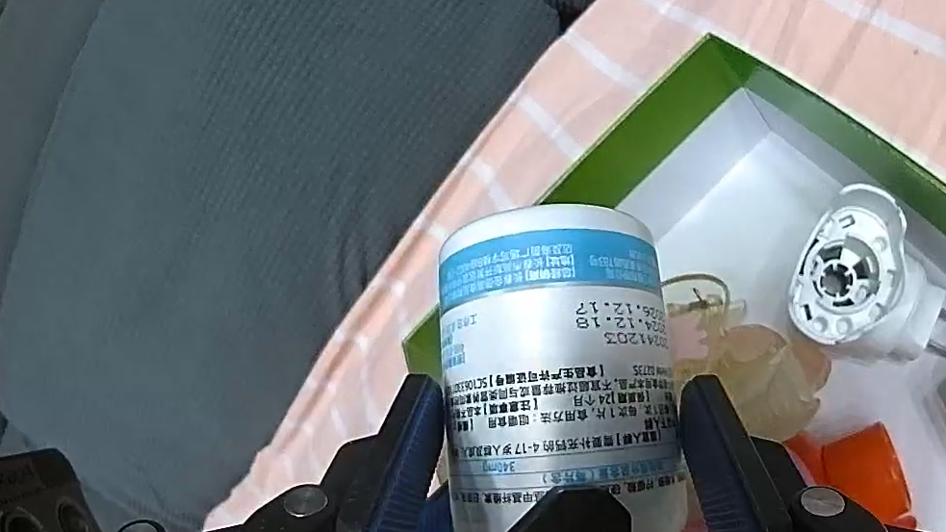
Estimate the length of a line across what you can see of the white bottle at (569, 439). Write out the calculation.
Real size ≈ 4.3 cm
Edge pixels: (448, 453), (676, 428)
Apparent size = sqrt((676 - 448)^2 + (453 - 428)^2) = 229 px
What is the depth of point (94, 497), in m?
0.448
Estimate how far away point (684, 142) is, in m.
0.243
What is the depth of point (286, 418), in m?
0.429
